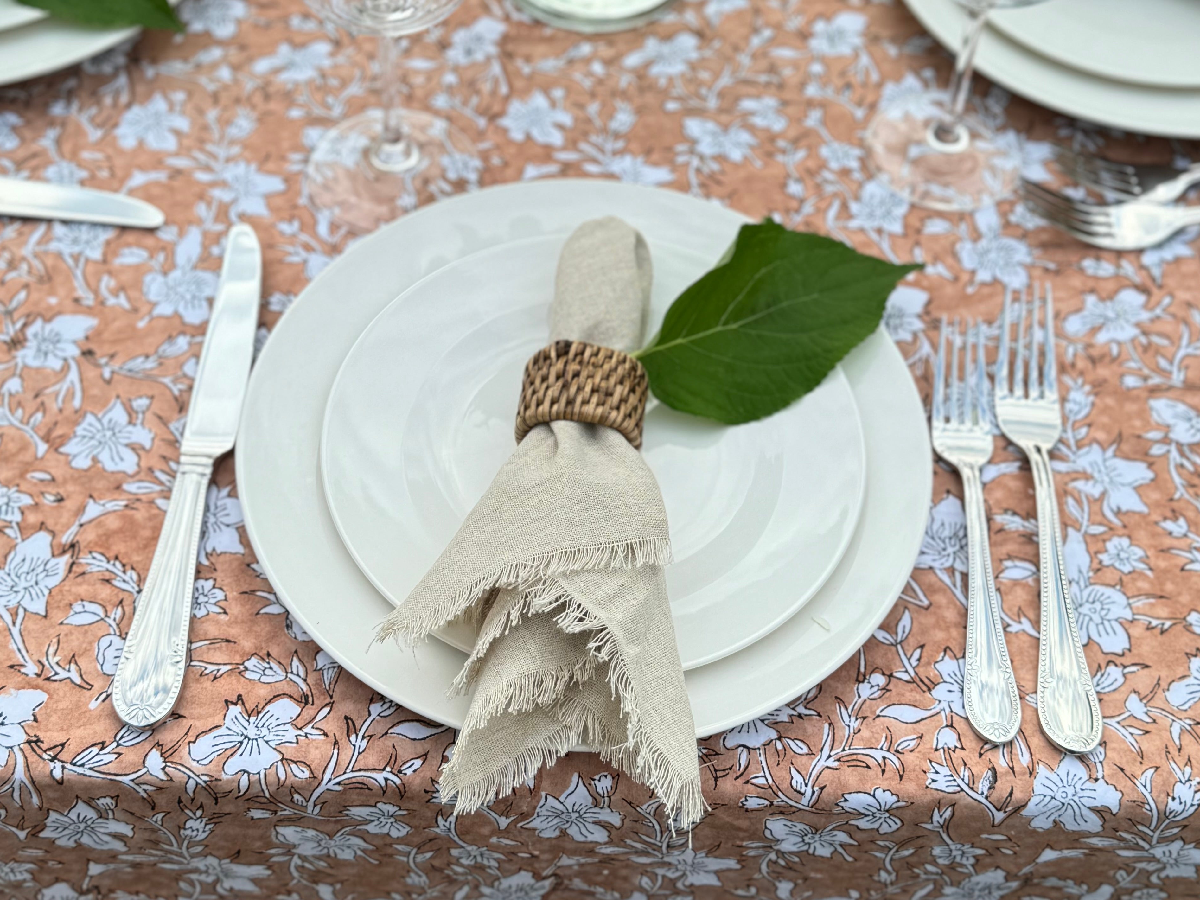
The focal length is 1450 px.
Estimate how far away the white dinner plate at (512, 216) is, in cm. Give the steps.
Endpoints: (235, 455), (932, 455)
Physical size ≈ 34.2 cm
Size in pixels = 932 - 235 = 697 px
Distance = focal length * physical size / size in pixels = 1450 * 34.2 / 697 = 71.1 cm
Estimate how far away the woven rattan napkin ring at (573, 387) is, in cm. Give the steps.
Endpoints: (520, 394), (648, 394)
Physical size ≈ 6.1 cm
Size in pixels = 648 - 520 = 128 px
Distance = focal length * physical size / size in pixels = 1450 * 6.1 / 128 = 69.1 cm
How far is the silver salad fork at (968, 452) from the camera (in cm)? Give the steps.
Endpoints: (952, 321), (992, 742)
Physical size ≈ 21.1 cm
Size in pixels = sqrt((992 - 952)^2 + (742 - 321)^2) = 423 px
Distance = focal length * physical size / size in pixels = 1450 * 21.1 / 423 = 72.3 cm
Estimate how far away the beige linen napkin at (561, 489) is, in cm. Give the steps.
Endpoints: (614, 217), (675, 825)
Physical size ≈ 25.5 cm
Size in pixels = sqrt((675 - 614)^2 + (825 - 217)^2) = 611 px
Distance = focal length * physical size / size in pixels = 1450 * 25.5 / 611 = 60.5 cm
